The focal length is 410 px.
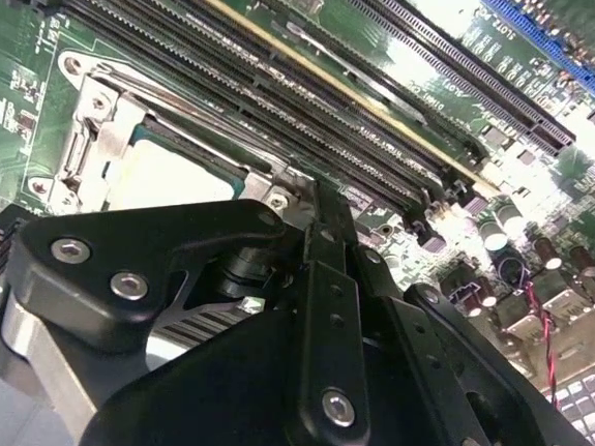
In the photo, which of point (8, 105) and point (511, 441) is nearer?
point (511, 441)

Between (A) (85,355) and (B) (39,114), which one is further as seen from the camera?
(B) (39,114)

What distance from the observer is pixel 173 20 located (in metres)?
0.123

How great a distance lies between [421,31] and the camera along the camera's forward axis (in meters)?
0.116

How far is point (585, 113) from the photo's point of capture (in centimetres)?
13.5

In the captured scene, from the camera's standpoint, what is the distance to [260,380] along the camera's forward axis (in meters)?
0.069

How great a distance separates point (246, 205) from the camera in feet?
0.375

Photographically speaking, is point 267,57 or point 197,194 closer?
point 267,57

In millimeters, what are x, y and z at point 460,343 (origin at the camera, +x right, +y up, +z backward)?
(41, -30, -102)

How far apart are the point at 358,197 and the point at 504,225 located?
0.182 ft

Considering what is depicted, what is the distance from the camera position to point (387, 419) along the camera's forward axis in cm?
7.2

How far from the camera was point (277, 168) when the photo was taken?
15.2 centimetres

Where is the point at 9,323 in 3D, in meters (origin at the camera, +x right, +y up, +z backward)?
(-0.051, -0.018, -0.072)

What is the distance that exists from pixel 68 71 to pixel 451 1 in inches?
4.83

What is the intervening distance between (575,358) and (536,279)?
0.033 metres

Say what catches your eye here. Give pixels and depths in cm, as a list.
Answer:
- cpu (168, 172): 14.9 cm

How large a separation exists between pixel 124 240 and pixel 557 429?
3.74 inches

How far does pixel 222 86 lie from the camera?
0.134m
